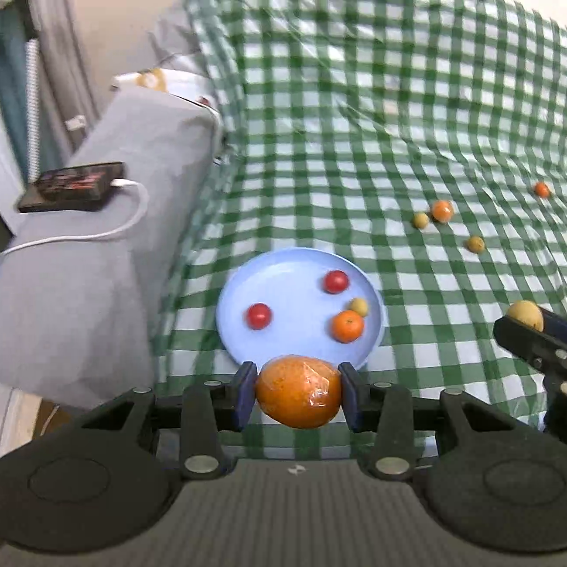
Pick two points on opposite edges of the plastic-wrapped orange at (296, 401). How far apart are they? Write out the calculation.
Real size ≈ 2.9 cm
Edges: (293, 427), (303, 356)
Size in the image = sqrt((303 - 293)^2 + (427 - 356)^2) = 72 px
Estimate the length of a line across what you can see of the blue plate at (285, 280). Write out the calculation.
Real size ≈ 20.3 cm
Edges: (217, 307), (384, 308)
Size in the image = sqrt((384 - 217)^2 + (308 - 307)^2) = 167 px
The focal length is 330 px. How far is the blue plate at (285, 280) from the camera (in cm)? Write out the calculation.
Depth = focal length * real size / size in the image = 330 * 20.3 / 167 = 40.1 cm
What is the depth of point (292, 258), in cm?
44.6
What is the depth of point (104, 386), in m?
0.26
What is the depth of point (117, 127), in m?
0.39
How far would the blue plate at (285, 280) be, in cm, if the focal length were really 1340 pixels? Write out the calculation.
Depth = focal length * real size / size in the image = 1340 * 20.3 / 167 = 162.9 cm
